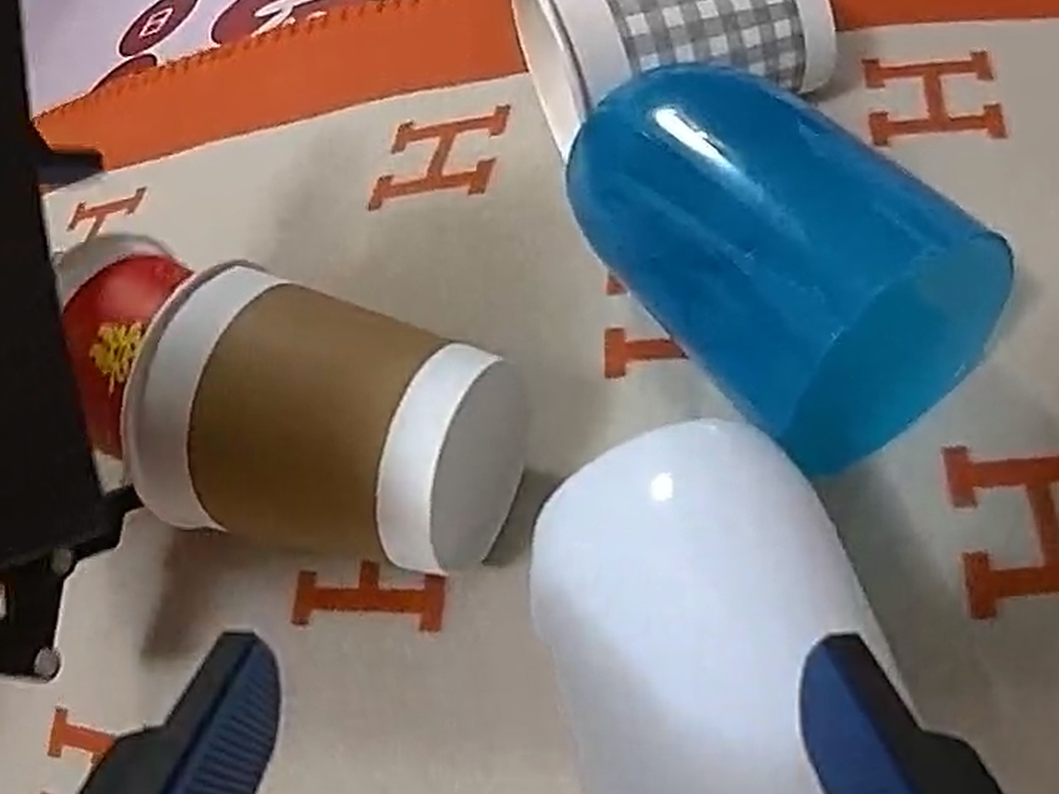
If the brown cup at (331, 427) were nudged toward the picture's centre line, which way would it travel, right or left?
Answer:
Right.
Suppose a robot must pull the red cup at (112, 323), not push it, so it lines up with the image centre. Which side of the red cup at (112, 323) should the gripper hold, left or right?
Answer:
Right.
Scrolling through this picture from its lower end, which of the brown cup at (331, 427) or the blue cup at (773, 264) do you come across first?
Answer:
The brown cup.
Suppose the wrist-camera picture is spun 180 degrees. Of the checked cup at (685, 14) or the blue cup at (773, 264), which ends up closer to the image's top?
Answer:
The blue cup.
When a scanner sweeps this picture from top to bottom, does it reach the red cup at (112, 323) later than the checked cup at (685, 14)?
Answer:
Yes.
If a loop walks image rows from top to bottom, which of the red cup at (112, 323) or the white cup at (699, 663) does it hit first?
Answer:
The red cup.
